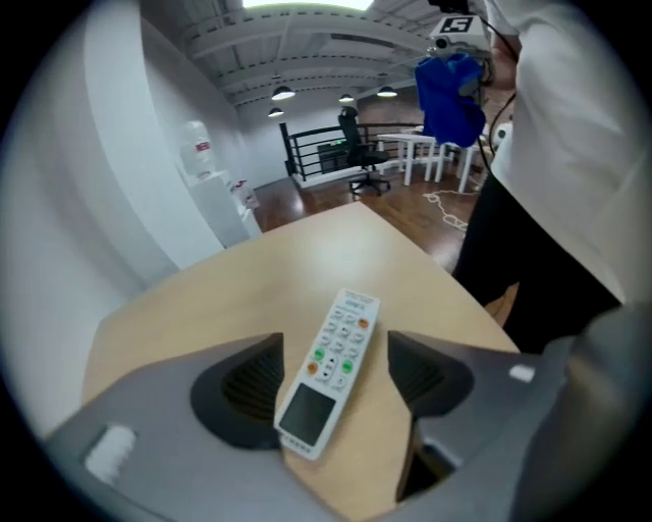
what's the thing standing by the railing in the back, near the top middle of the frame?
It's a black office chair on wheels.
How much larger is the depth of the spot at pixel [324, 115] than that of the spot at pixel [231, 252]? A rough figure will do.
~258 cm.
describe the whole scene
A gripper's two jaws are positioned around a white remote on a light wood table. Someone in a white top and black pants stands on the right, next to a blue object. Behind them is a white-walled room with a wood floor, an office chair, white tables and hanging lamps.
What distance is the spot at pixel [318, 374] from the camera at? A rough figure will do.
~10 cm.
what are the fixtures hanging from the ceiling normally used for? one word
Lighting
